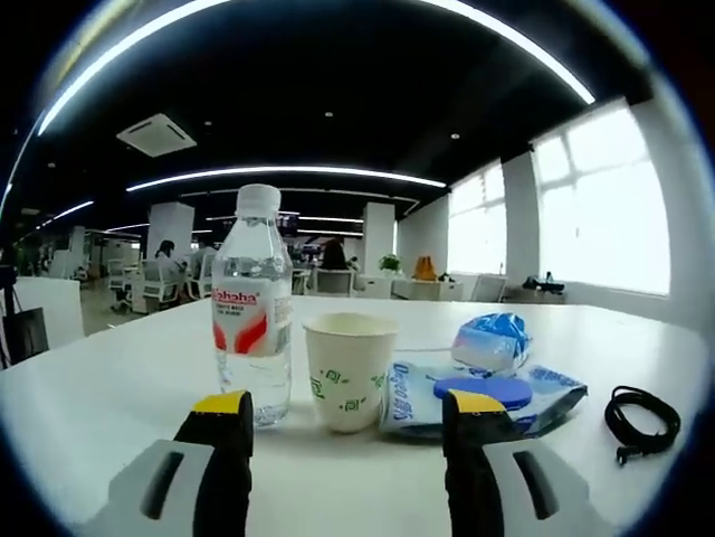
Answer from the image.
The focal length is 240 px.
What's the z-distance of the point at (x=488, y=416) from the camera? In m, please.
0.071 m.
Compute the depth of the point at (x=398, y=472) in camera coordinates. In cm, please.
11.4 cm.
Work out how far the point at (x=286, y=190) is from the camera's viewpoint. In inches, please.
202.4 in.
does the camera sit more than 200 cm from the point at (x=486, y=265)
Yes.
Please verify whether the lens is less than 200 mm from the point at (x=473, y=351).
No.
